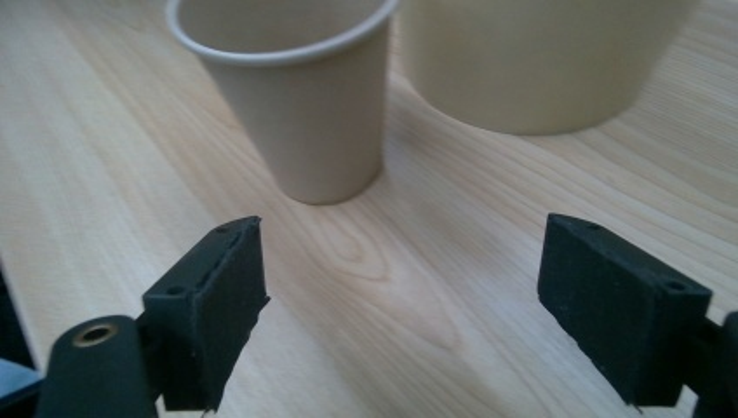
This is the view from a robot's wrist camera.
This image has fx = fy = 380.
Q: How far off is the spot at 199,119 from whoever took this picture? Use a full sentence.
A: The camera's distance to the spot at 199,119 comes out to 8.3 inches.
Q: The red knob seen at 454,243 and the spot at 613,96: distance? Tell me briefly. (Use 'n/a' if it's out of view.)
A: n/a
Q: What's the camera's distance to the spot at 613,368? Use a full sentence.
A: In camera coordinates, the spot at 613,368 has a depth of 2.9 inches.
